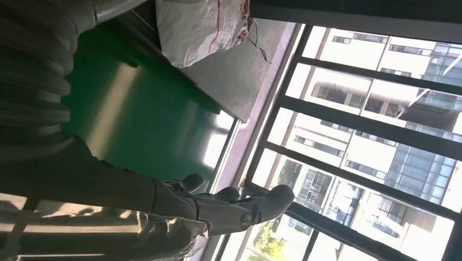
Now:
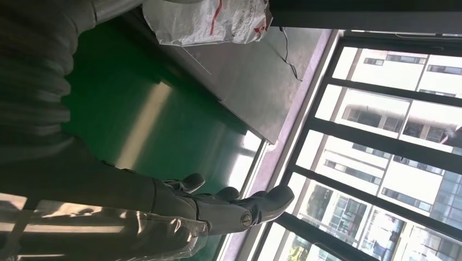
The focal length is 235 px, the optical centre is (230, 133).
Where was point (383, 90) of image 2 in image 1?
[348, 69]
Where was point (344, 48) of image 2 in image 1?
[314, 27]
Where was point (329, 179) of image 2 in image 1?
[299, 153]
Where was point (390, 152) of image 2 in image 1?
[353, 128]
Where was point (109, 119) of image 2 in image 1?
[87, 104]
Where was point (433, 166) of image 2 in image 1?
[389, 139]
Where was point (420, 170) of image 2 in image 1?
[378, 143]
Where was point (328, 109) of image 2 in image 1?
[298, 87]
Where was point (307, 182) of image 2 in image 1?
[277, 158]
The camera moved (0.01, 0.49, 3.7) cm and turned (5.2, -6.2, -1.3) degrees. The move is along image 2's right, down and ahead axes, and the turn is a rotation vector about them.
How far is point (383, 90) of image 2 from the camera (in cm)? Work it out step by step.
Match in image 1: (348, 69)
Lens distortion: small
Without the rotation = (348, 69) rotated by (-5.2, 6.2, 1.3) degrees = (380, 91)
Parallax in x = 380 − 383 = -3 px, too small to triangulate
Estimated depth ≈ 226.8 cm
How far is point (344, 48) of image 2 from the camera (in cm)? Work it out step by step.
Match in image 1: (314, 27)
Lens distortion: small
Without the rotation = (314, 27) rotated by (-5.2, 6.2, 1.3) degrees = (342, 50)
Parallax in x = 342 − 344 = -2 px, too small to triangulate
Estimated depth ≈ 258.1 cm
